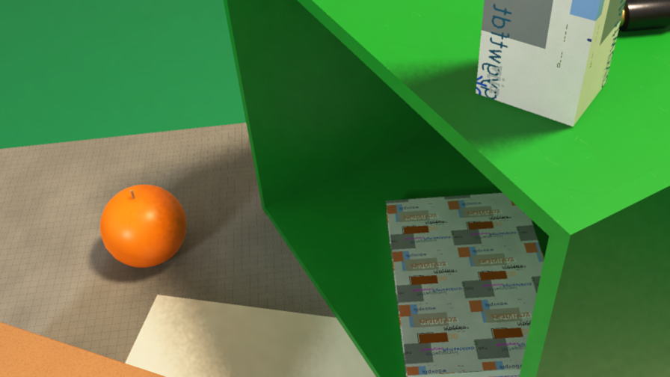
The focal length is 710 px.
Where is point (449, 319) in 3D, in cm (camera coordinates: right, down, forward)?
(10.0, 11.4, 61.9)

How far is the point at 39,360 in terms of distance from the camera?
541 millimetres

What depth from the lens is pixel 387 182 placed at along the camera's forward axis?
771 millimetres

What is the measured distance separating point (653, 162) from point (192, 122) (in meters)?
1.863

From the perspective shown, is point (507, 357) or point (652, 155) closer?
point (652, 155)

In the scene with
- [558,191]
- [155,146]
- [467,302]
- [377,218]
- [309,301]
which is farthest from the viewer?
[155,146]

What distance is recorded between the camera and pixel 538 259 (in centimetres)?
66.1

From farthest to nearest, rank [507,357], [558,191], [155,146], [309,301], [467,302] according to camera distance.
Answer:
1. [155,146]
2. [309,301]
3. [467,302]
4. [507,357]
5. [558,191]

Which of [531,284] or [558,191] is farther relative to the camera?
[531,284]

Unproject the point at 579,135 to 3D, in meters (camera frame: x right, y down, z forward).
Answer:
(0.110, -0.024, 0.320)

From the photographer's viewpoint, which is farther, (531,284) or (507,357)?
(531,284)

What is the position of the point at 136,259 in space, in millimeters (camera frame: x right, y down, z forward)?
(-190, 68, 679)

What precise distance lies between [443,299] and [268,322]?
0.534ft

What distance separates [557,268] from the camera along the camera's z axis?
29.4 centimetres

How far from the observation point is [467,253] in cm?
67.2

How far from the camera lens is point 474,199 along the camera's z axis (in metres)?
0.724

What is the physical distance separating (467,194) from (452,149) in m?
0.074

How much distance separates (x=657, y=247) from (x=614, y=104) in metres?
0.069

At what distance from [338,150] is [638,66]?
1.404 ft

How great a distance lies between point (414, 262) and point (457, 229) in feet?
0.199

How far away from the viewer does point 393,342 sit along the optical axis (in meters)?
0.622

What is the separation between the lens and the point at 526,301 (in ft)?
2.059

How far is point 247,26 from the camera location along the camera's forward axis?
61.1 centimetres
